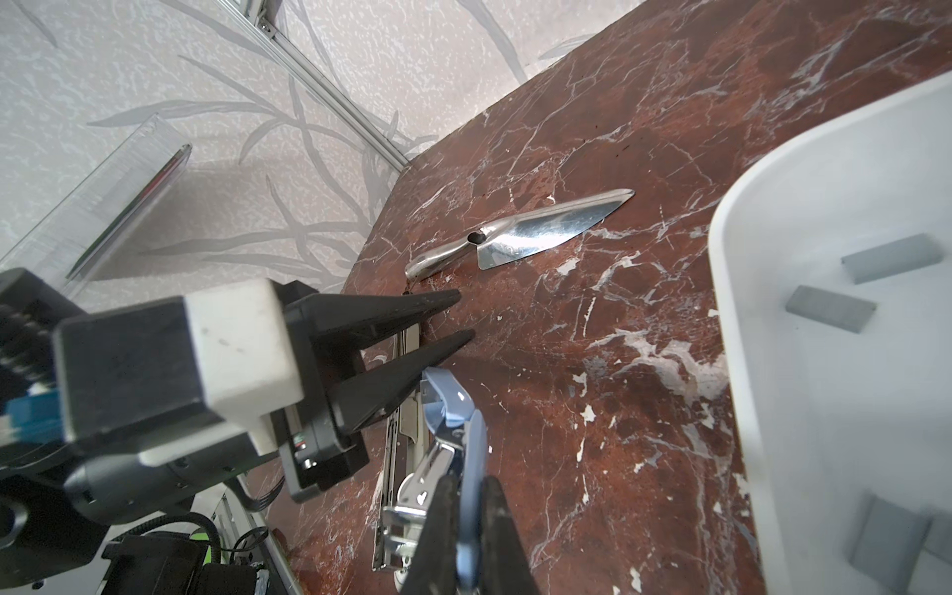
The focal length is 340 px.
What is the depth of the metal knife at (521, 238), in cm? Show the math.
Physical size: about 4.2 cm
Opposite edges: (514, 215), (527, 256)
Size in the image = sqrt((527 - 514)^2 + (256 - 215)^2) = 43 px
Depth = focal length * physical size / size in the image = 340 * 4.2 / 43 = 33.2 cm
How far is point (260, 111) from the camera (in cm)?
69.1
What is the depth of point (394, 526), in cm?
9.9
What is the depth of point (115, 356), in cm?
7.8
